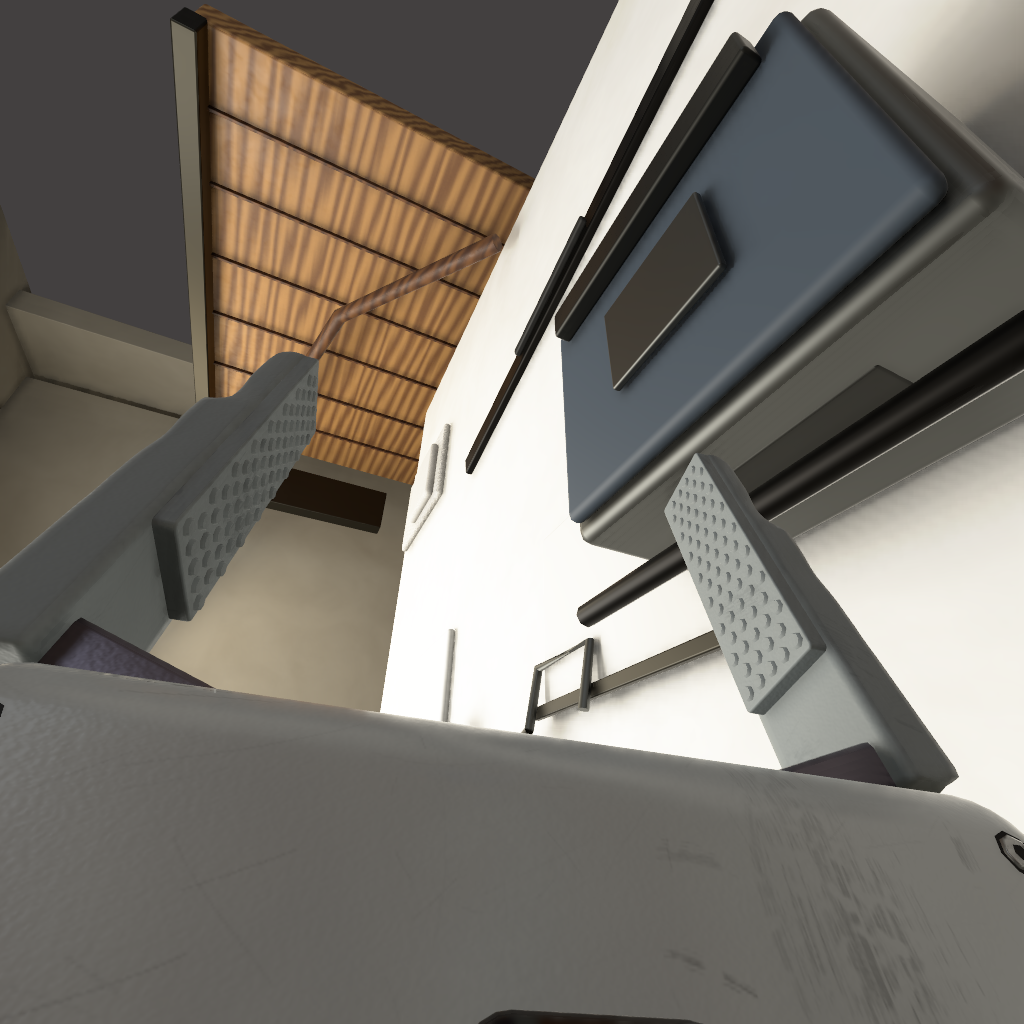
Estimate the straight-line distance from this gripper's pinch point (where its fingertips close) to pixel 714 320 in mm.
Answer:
191

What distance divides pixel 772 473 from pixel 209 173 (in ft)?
6.55

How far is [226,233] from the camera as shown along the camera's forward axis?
1.77 metres

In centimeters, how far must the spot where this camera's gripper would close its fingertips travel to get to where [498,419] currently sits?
102.3

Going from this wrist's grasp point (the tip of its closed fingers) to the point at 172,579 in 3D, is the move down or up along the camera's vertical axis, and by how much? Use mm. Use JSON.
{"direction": "down", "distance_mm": 30}

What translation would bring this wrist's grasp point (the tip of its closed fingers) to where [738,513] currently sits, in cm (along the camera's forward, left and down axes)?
(-2.2, -5.6, 2.0)

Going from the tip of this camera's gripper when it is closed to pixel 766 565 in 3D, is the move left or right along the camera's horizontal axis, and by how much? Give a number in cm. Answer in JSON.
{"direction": "right", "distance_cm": 5.5}

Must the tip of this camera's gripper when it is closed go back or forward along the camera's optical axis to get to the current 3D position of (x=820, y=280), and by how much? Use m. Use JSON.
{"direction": "forward", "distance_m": 0.073}

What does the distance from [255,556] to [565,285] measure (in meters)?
2.48

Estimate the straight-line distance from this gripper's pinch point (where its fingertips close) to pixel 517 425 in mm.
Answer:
900

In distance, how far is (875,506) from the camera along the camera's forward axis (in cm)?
32.8

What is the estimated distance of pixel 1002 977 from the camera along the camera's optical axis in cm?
4.2

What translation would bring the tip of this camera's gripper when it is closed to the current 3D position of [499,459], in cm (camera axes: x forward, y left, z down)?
(94.0, 2.5, -9.1)

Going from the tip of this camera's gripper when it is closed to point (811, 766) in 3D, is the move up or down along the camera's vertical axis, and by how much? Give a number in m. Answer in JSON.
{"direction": "down", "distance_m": 0.056}

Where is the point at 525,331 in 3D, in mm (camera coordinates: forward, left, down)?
(1035, -27, -364)

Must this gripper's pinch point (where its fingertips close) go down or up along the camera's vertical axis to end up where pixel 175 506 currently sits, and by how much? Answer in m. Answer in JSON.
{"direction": "down", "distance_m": 0.019}

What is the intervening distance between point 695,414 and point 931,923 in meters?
0.26

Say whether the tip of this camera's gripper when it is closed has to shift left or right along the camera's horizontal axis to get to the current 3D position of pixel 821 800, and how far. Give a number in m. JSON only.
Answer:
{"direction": "right", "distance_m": 0.032}

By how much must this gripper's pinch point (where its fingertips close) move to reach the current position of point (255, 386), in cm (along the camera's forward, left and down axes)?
(-3.4, 5.4, -0.8)

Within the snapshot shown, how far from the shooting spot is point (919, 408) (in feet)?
0.65
